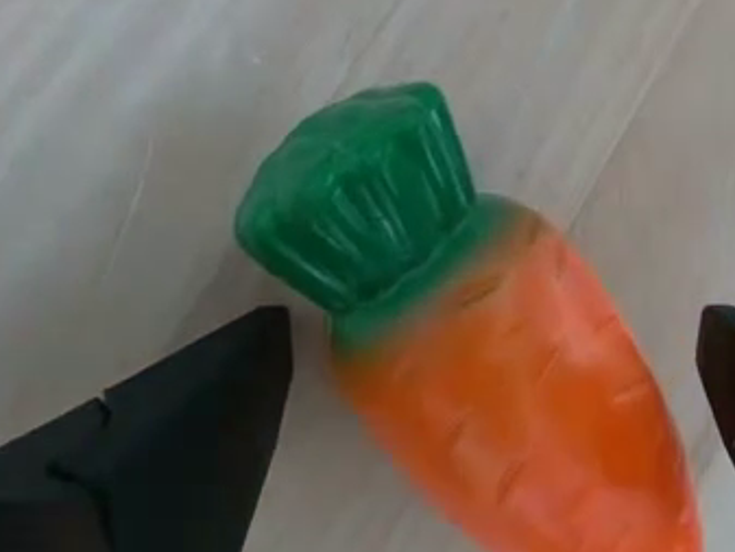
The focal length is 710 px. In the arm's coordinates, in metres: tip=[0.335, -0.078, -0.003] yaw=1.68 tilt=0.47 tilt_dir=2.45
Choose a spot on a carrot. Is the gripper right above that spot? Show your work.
Carrot: pixel (491, 391)
Going straight down, the gripper lands at: (498, 343)
Gap right in the picture ≈ -0.008 m
Gap up in the picture ≈ -0.002 m
Picture right, in the arm's axes = (cos(yaw), sin(yaw)) = (cos(1.68), sin(1.68)) = (-0.109, 0.994)
Picture up, in the arm's axes = (-sin(yaw), cos(yaw)) = (-0.994, -0.109)
Move = gap right × picture right + gap up × picture up = -0.008 × (-0.109, 0.994) + (-0.002) × (-0.994, -0.109) = (0.003, -0.008) m
New position = tip + move = (0.335, -0.078) + (0.003, -0.008) = (0.338, -0.086) m
Length of the move = √(0.003² + (-0.008)²) = 0.009 m
Lined up (within 0.02 m)? 0.009 < 0.02, so yes
